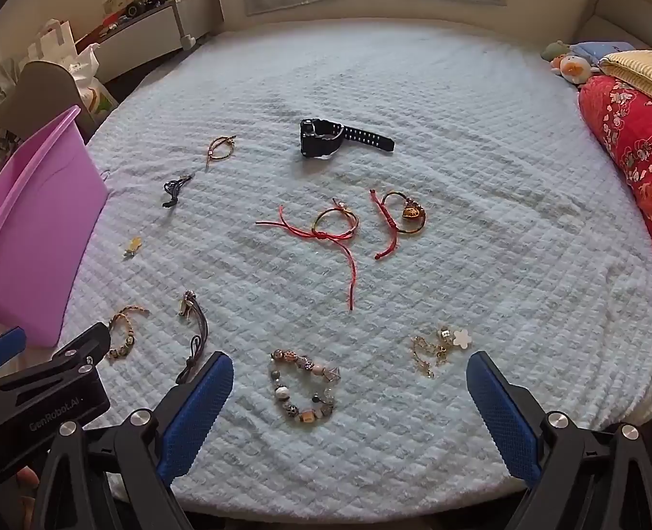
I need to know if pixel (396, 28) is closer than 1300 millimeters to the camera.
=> yes
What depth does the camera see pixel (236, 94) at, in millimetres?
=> I'd estimate 554 millimeters.
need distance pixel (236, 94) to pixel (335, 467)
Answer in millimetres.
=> Around 680 millimeters.
